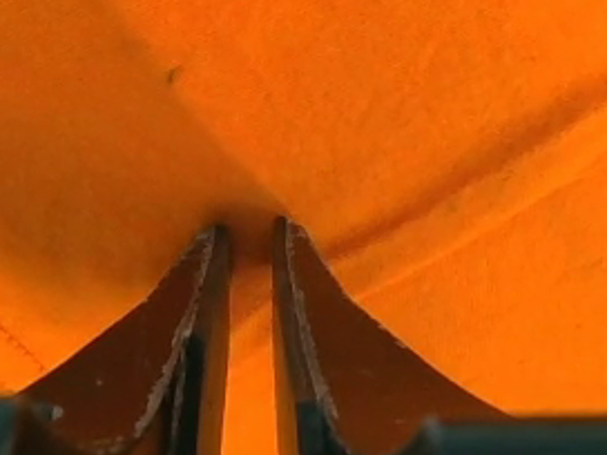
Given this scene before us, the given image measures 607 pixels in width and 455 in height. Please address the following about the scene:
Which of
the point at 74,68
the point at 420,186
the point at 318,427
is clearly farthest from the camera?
the point at 420,186

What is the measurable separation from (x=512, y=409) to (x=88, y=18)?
12.0 centimetres

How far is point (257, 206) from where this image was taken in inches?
5.82

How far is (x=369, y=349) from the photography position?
97 millimetres

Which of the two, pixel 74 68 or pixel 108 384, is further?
pixel 74 68

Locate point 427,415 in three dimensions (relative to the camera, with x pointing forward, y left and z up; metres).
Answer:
(0.079, -0.011, -0.016)

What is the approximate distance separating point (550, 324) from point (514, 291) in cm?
1.3

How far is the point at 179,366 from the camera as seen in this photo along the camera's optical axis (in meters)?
0.09

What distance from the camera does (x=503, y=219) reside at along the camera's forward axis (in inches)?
6.10

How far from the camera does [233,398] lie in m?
0.18

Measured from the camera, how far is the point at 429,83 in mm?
137

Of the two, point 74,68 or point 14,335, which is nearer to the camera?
point 74,68

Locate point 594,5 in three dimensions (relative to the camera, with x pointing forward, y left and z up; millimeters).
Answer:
(132, -44, 34)

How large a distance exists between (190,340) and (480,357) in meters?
0.09

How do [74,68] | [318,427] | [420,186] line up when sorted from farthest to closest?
[420,186] > [74,68] > [318,427]

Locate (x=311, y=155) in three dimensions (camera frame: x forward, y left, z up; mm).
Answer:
(142, -1, 12)

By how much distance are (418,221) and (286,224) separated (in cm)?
2.4

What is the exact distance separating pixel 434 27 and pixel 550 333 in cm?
7.3

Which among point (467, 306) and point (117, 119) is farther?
point (467, 306)

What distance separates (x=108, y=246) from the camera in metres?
0.15

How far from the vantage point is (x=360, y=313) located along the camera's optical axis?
107 millimetres

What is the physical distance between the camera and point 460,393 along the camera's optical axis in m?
0.08
